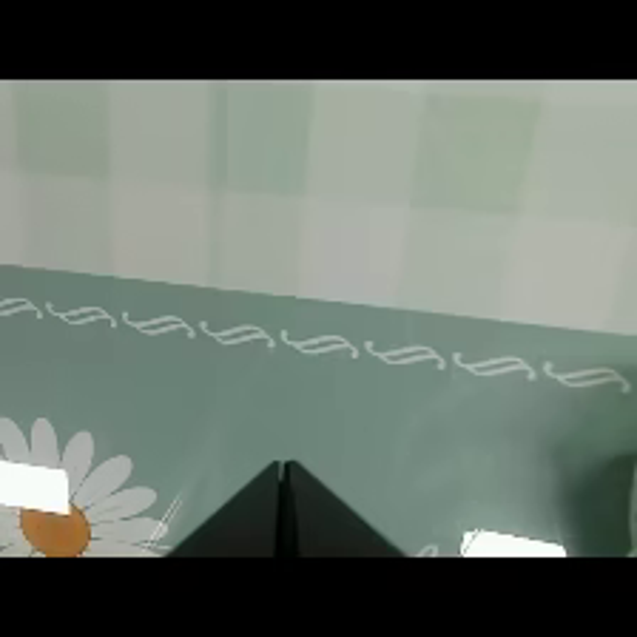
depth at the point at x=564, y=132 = 23.6 cm
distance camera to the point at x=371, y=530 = 14.5 cm
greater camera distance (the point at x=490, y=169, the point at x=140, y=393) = The point at x=140, y=393
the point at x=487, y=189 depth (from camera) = 24.8 cm
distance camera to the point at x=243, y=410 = 30.1 cm
